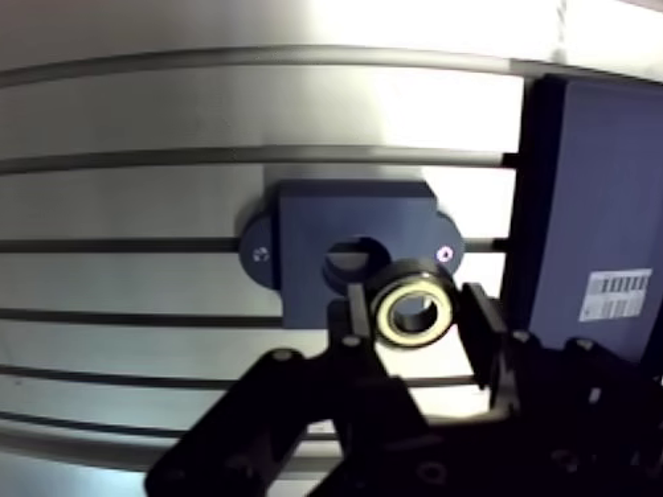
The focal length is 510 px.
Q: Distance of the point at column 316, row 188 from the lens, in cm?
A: approx. 24 cm
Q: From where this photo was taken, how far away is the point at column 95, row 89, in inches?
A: approx. 9 in
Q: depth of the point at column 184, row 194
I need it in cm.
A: approx. 26 cm
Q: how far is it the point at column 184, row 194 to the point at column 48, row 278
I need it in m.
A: approx. 0.11 m
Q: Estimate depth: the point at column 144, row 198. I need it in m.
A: approx. 0.26 m
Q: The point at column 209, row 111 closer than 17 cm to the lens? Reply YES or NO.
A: NO
